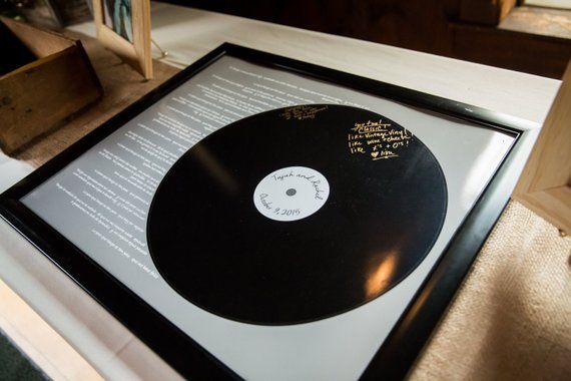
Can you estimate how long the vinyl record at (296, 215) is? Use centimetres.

29.3 centimetres

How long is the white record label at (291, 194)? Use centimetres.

7.7 centimetres

